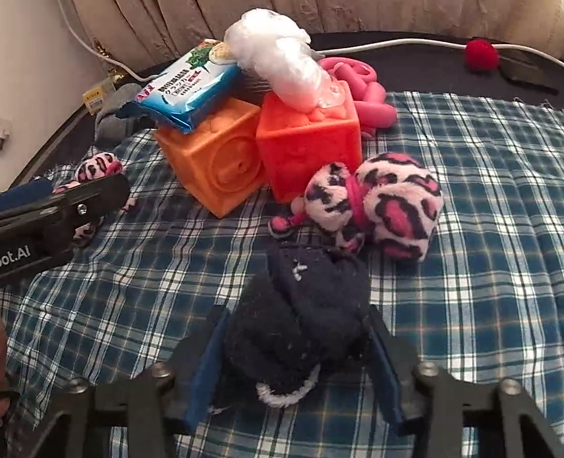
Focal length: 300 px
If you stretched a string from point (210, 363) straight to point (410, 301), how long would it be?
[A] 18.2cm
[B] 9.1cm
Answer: [B] 9.1cm
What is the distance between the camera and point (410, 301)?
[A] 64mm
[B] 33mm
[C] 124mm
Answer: [C] 124mm
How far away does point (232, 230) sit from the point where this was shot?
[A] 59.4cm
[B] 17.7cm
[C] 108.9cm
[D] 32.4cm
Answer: [B] 17.7cm
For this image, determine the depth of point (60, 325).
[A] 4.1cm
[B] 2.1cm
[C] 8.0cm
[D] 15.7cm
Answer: [D] 15.7cm
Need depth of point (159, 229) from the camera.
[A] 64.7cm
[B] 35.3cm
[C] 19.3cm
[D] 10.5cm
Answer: [C] 19.3cm
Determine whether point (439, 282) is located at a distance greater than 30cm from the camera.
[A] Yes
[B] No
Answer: [B] No
